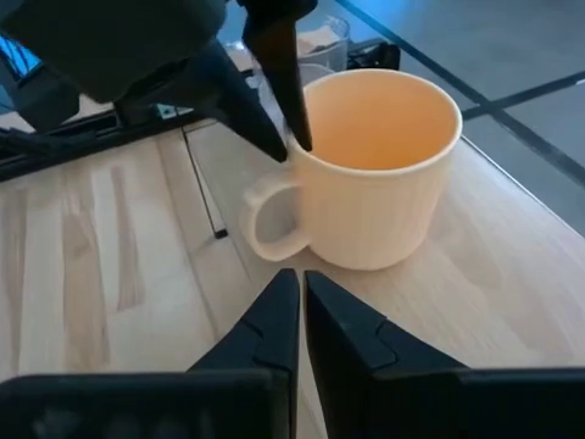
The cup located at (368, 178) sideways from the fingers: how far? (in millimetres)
Something like 34 millimetres right.
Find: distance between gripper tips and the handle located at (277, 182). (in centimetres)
Around 9.9 centimetres to the handle located at (277, 182).
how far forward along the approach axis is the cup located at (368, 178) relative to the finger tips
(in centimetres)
Roughly 8.2 centimetres ahead of the tips.
